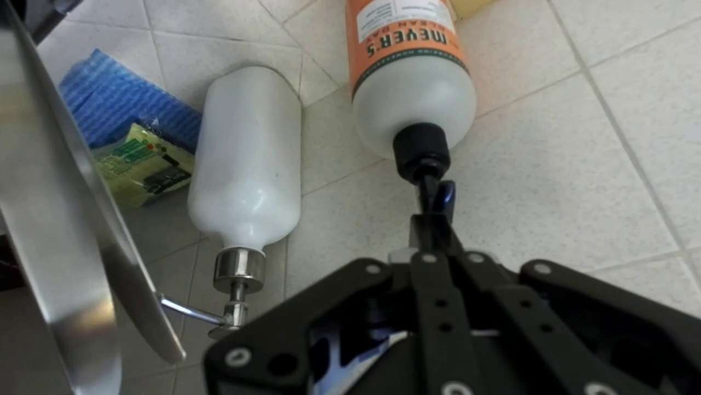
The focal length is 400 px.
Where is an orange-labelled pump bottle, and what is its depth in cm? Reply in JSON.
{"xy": [414, 83], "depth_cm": 19.6}
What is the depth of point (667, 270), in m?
0.163
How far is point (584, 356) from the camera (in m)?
0.077
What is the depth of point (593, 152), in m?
0.199
